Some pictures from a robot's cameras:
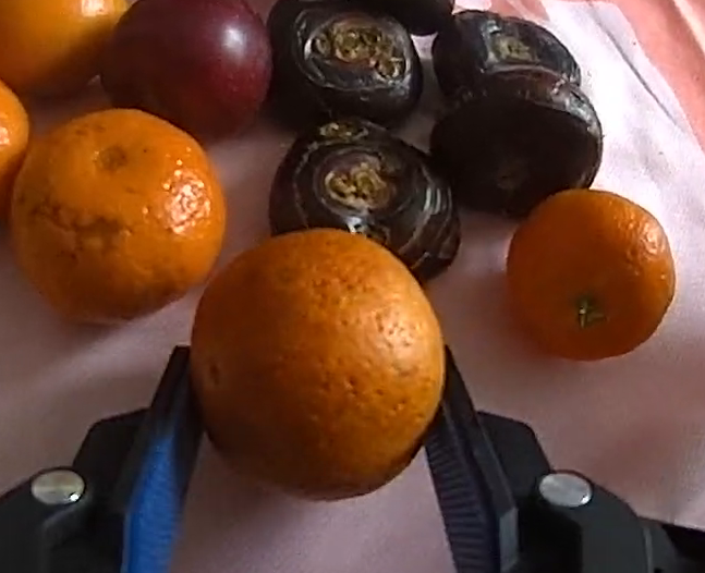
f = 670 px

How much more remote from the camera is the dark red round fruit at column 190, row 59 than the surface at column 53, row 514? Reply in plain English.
63 mm more distance.
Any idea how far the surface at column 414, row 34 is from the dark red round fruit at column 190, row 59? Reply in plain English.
Somewhere around 65 mm.
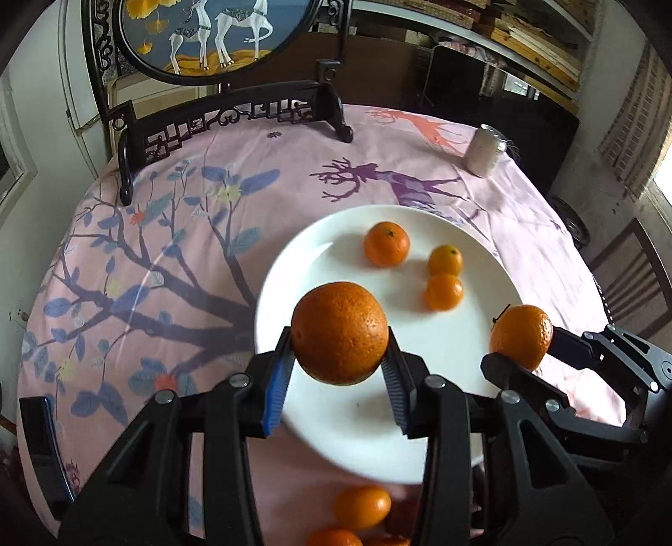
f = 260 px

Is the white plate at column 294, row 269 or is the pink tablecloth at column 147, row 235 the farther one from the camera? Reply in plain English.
The pink tablecloth, I'd say.
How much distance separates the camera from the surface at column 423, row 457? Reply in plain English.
That's 147 mm.
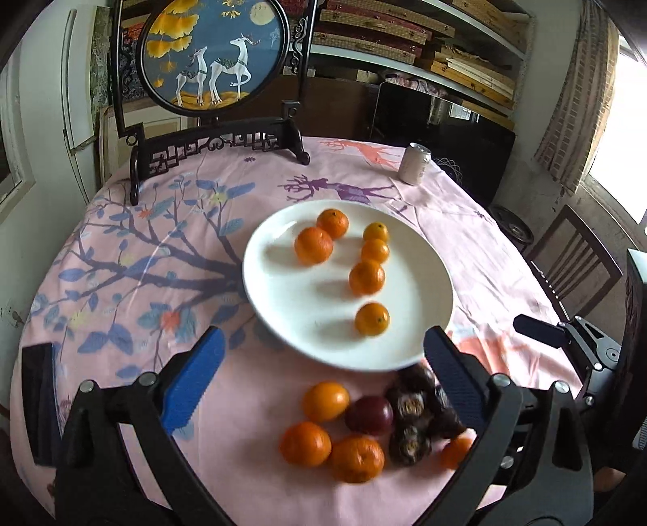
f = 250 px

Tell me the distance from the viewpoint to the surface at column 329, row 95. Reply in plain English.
The camera is 1008 mm from the surface at column 329, row 95.
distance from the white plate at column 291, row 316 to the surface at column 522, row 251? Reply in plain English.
roughly 1470 mm
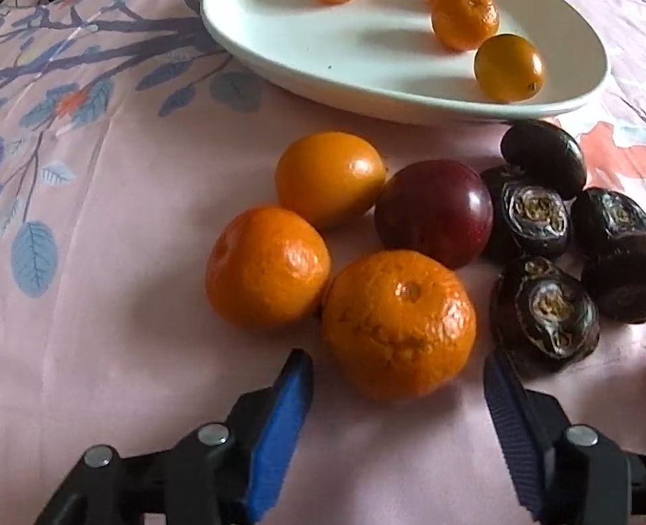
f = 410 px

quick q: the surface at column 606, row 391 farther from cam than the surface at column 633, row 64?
No
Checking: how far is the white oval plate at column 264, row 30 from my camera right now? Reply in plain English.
The white oval plate at column 264, row 30 sits about 215 mm away.
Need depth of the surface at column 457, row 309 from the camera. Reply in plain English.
It's 108 mm away.
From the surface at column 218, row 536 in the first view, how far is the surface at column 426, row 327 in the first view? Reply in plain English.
About 60 mm apart.
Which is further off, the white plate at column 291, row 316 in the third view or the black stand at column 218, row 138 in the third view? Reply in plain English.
The farther one is the black stand.
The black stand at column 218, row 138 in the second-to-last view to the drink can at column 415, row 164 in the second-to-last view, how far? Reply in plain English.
roughly 433 mm
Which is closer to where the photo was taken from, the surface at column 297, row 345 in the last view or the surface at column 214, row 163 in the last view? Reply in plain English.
The surface at column 297, row 345 in the last view is closer to the camera.
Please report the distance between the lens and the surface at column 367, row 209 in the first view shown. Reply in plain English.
The camera is 141 mm from the surface at column 367, row 209 in the first view shown.
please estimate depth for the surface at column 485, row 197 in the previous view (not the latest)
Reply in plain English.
Its depth is about 1356 mm.
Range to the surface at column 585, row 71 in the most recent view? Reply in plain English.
I'd say 184 mm.
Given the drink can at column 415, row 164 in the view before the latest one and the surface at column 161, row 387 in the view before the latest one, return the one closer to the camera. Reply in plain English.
The surface at column 161, row 387 in the view before the latest one is nearer.
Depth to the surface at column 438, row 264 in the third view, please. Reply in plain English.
Maybe 316 mm.
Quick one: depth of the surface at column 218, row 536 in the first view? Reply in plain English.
I'd estimate 124 mm.
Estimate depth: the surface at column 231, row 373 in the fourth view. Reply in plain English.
I'd say 128 mm.
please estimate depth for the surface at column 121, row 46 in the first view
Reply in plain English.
Around 138 mm.
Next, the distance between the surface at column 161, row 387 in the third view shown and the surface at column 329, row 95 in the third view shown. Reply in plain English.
Around 1250 mm, point to point.
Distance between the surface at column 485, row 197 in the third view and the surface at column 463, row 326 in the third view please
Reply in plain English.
Around 1473 mm.
